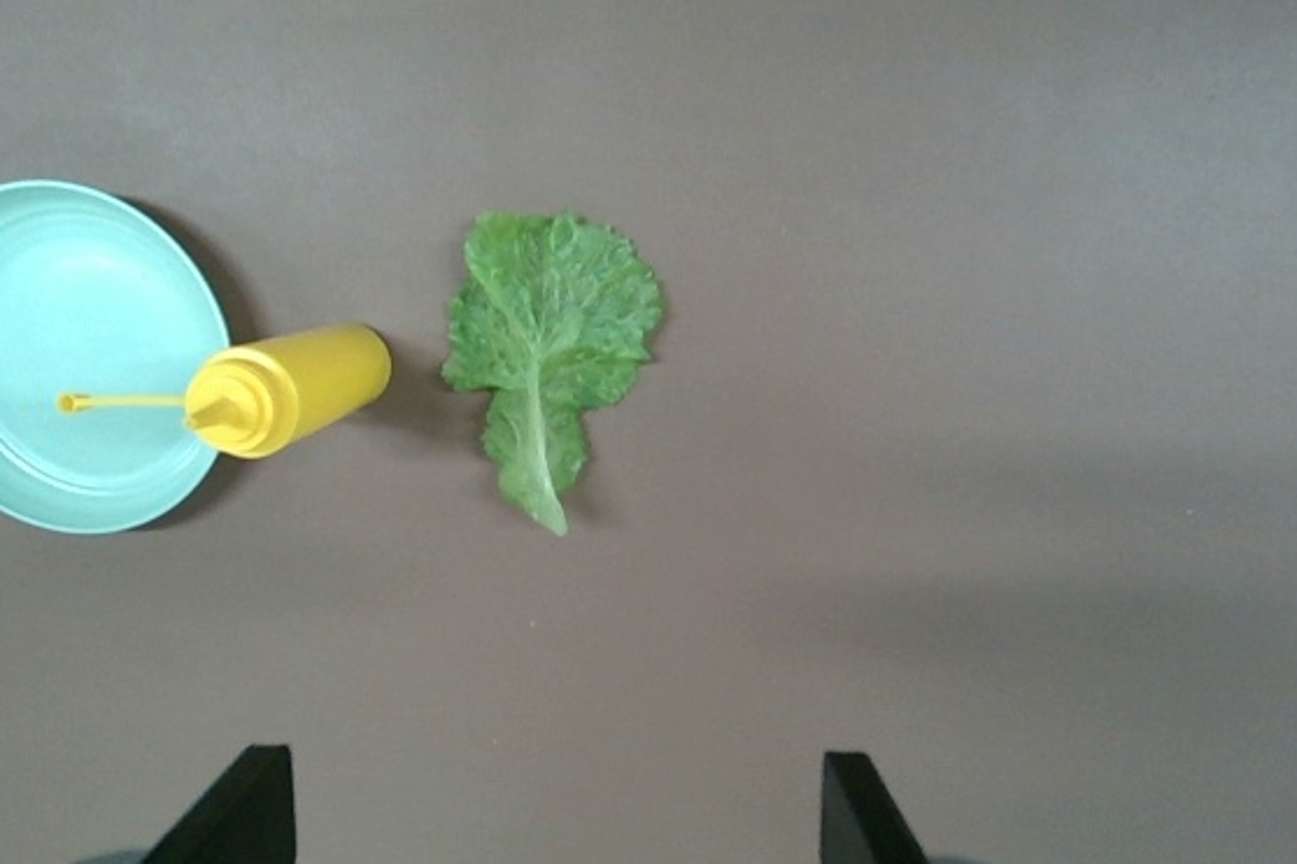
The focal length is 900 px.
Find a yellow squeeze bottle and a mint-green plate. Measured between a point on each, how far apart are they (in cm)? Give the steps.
Yellow squeeze bottle: pixel (259, 394), depth: about 37.1 cm
Mint-green plate: pixel (43, 289), depth: about 51.3 cm
Difference in the image plane: about 19.6 cm
Depth difference = 51.3 - 37.1 = 14.2 cm
Distance = sqrt(difference in the image plane^2 + depth difference^2) = sqrt(19.6^2 + 14.2^2) = 24.2 cm
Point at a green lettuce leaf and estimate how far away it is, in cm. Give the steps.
Location: (555, 313)
Edges: (485, 448), (593, 224)
Size in pixels = sqrt((593 - 485)^2 + (448 - 224)^2) = 249 px
True size: about 13.7 cm
Depth = focal length * true size / size in pixels = 900 * 13.7 / 249 = 49.5 cm
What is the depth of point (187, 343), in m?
0.512
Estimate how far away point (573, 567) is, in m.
0.533
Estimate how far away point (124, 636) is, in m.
0.562
